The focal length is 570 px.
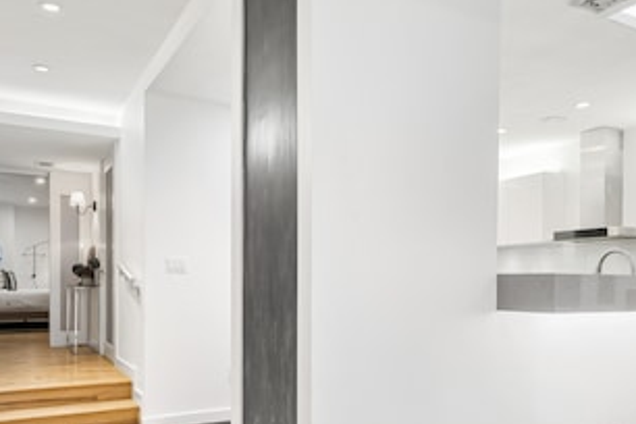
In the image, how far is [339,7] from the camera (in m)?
2.10

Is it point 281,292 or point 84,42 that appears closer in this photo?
point 281,292

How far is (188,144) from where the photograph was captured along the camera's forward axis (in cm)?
450

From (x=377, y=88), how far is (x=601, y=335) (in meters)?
1.58

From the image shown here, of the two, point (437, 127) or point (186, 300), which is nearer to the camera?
point (437, 127)

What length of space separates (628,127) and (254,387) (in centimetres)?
487

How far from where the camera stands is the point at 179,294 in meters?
4.35

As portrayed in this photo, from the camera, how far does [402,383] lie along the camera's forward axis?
2.08 metres

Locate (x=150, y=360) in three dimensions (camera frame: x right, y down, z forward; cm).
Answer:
(-126, 112, 415)

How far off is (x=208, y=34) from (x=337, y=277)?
6.34 ft

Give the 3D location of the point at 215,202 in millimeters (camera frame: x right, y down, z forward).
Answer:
(-825, -59, 4555)

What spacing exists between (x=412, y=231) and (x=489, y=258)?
0.39 meters

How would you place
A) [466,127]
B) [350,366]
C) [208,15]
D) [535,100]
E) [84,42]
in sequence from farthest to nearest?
[535,100]
[84,42]
[208,15]
[466,127]
[350,366]

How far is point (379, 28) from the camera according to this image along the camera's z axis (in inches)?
85.7

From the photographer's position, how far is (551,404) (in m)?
2.44

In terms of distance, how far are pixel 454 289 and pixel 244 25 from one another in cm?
148

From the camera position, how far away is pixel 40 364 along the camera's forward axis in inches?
213

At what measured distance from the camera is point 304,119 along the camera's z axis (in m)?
2.06

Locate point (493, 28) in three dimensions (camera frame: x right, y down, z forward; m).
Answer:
(0.72, -0.74, 2.47)

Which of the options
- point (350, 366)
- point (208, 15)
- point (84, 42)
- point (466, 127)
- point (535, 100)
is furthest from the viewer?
point (535, 100)

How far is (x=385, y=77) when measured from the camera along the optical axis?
218 cm

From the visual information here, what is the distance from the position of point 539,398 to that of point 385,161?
123cm
